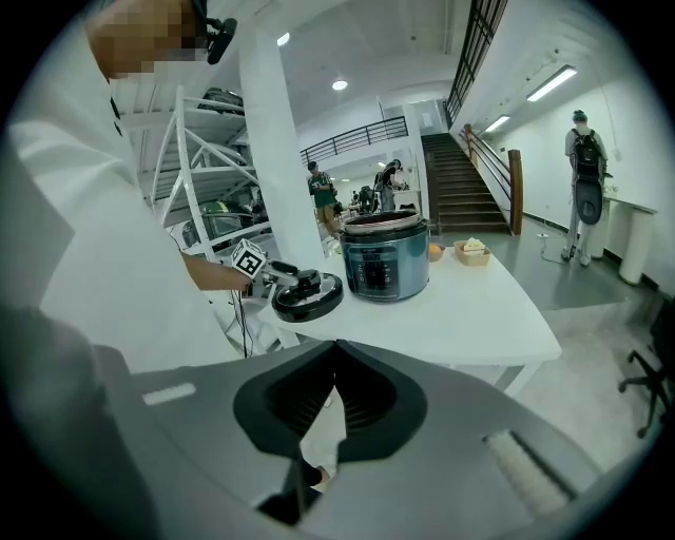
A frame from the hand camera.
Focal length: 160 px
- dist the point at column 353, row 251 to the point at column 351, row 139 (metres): 7.2
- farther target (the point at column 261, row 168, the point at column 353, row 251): point at column 261, row 168
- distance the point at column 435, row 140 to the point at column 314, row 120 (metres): 4.8
